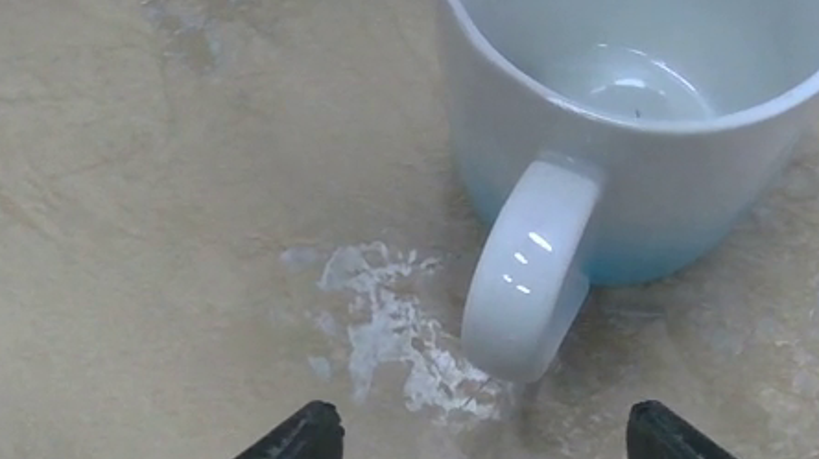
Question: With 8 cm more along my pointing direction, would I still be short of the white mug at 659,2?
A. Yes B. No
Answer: A. Yes

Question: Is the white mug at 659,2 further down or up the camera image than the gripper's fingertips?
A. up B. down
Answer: A. up

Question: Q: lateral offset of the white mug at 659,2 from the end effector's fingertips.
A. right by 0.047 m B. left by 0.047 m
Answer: A. right by 0.047 m

